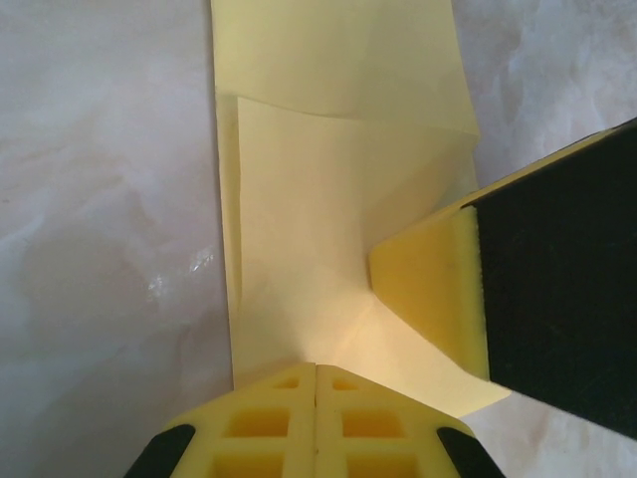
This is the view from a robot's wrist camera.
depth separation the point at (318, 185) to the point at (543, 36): 7.8 centimeters.
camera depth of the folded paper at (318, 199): 10.6 centimeters.
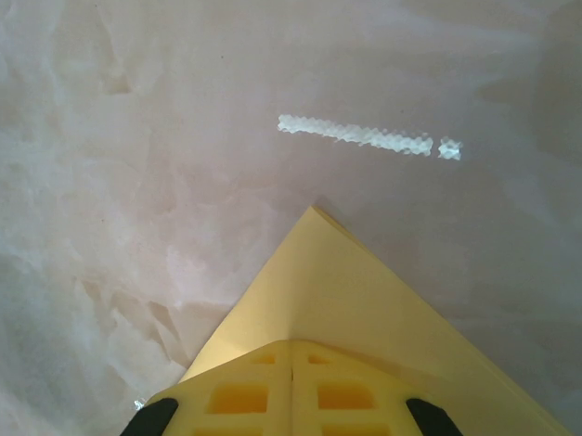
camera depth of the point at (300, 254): 8.4 centimeters.
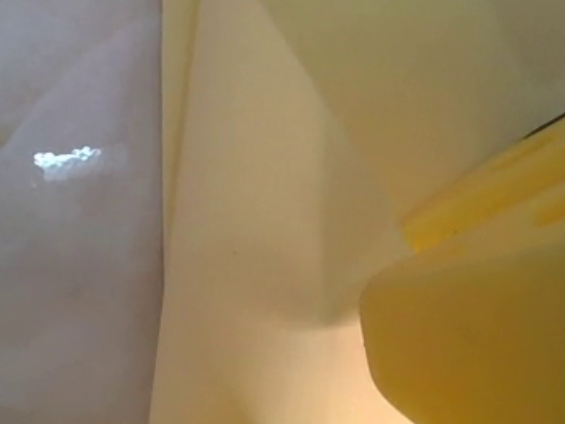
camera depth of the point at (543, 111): 13.9 centimeters.
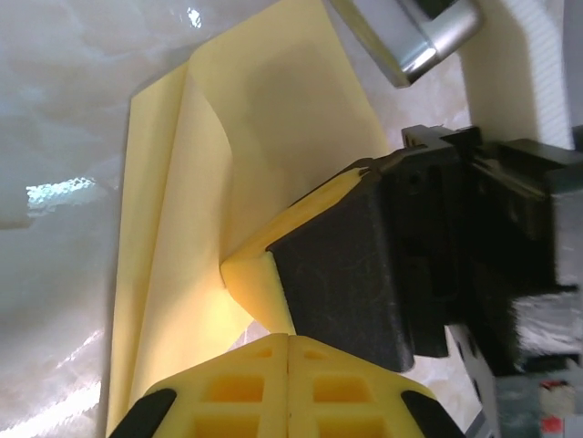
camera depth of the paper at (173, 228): 12.4 centimeters.
